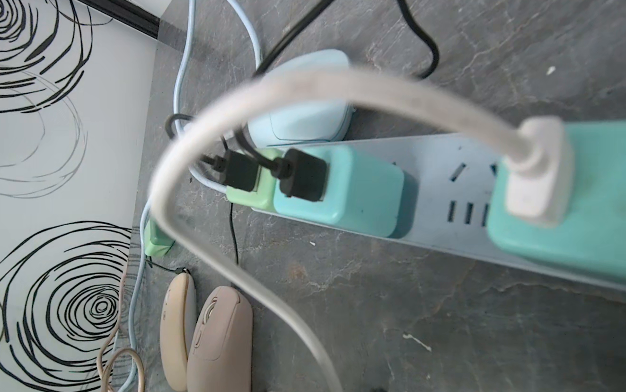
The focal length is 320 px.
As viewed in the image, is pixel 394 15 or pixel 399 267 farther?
pixel 394 15

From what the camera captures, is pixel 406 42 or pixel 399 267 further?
pixel 406 42

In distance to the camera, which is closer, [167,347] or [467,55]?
[467,55]

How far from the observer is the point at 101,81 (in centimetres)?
64.2

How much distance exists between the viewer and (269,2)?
1.061 feet

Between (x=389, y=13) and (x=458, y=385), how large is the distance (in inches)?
7.68

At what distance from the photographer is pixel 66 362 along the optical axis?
551 millimetres

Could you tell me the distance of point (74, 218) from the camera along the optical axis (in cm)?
58.6

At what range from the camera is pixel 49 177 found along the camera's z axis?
571mm

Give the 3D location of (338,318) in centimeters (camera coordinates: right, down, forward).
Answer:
(1.6, 7.0, 18.8)

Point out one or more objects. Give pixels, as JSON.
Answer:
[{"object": "white cable", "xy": [266, 104]}]

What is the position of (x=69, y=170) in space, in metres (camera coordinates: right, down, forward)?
(-0.443, -0.041, 0.591)

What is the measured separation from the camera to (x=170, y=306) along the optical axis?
0.324 meters

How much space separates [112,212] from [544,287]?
0.698 metres

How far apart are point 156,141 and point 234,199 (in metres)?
0.456

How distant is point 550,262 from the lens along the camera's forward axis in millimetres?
62

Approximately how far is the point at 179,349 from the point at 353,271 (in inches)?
8.39

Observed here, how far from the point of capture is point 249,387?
239 mm
